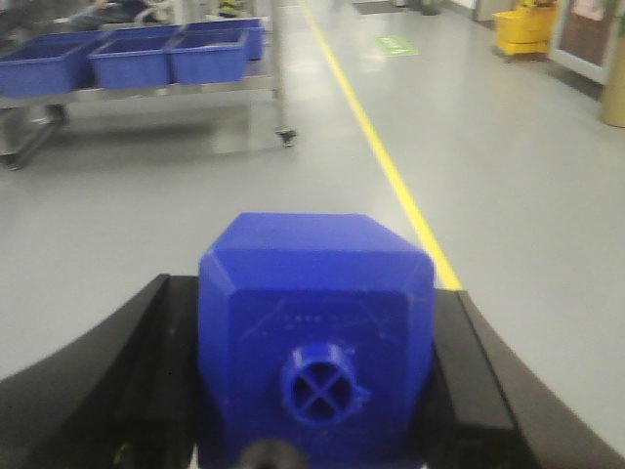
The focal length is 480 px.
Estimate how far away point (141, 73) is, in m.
2.214
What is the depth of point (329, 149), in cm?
256.1
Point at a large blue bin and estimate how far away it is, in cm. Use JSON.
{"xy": [315, 319], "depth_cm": 8.2}
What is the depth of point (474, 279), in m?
1.690
